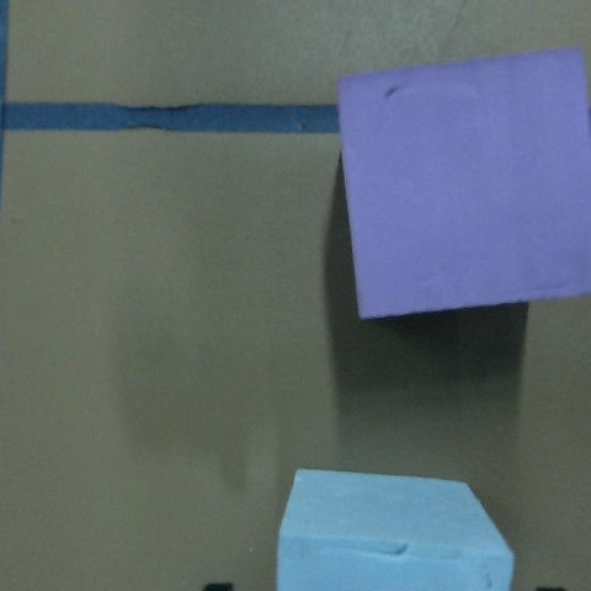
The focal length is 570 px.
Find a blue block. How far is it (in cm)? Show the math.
Location: (390, 536)
Edges: (280, 530), (498, 530)
Span in pixels = 498 − 280 = 218 px
Physical span ≈ 5.5 cm
Depth = focal length × physical span ÷ span in pixels = 570 × 5.5 ÷ 218 = 14.4 cm
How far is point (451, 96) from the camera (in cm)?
13.1
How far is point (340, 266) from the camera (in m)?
0.191
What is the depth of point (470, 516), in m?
0.153
